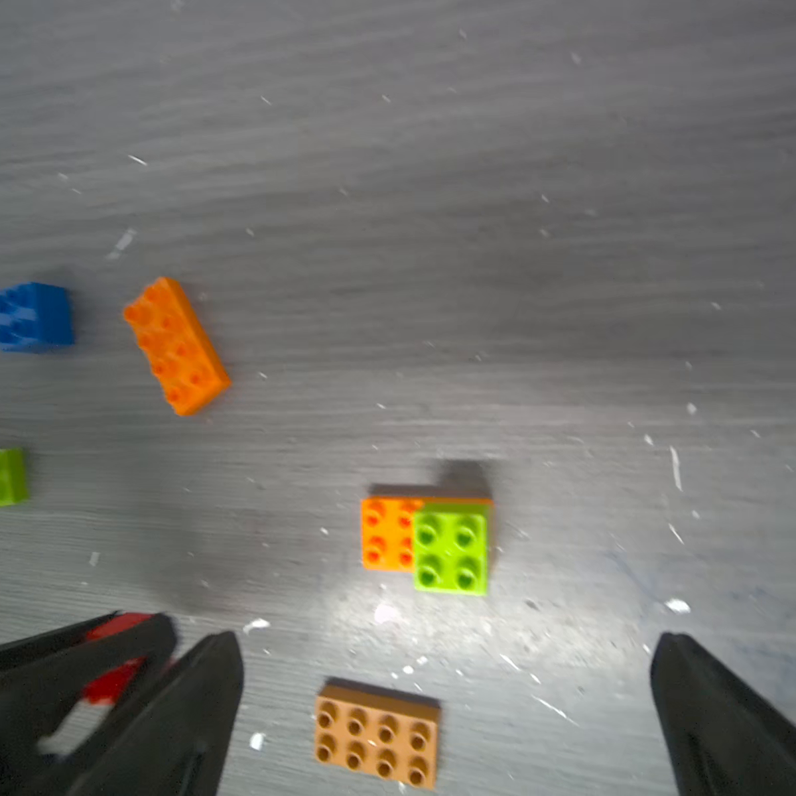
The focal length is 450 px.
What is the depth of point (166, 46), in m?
0.245
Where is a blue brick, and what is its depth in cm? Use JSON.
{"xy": [29, 317], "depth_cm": 24.5}
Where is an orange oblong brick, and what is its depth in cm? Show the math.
Position in the image: (177, 345)
Edges: (145, 288), (206, 405)
Span in the image = √((206 - 145)² + (405 - 288)²) = 132 px
Actual span ≈ 6.6 cm
Depth = focal length · actual span / span in the image = 450 · 6.6 / 132 = 22.5 cm
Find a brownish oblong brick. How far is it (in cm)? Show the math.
Position in the image: (377, 733)
Edges: (315, 719), (439, 746)
Span in the image = √((439 - 315)² + (746 - 719)²) = 127 px
Actual span ≈ 6.5 cm
Depth = focal length · actual span / span in the image = 450 · 6.5 / 127 = 23.0 cm
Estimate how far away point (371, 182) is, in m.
0.220
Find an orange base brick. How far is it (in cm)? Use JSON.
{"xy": [386, 534], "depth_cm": 21.3}
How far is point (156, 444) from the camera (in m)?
0.256
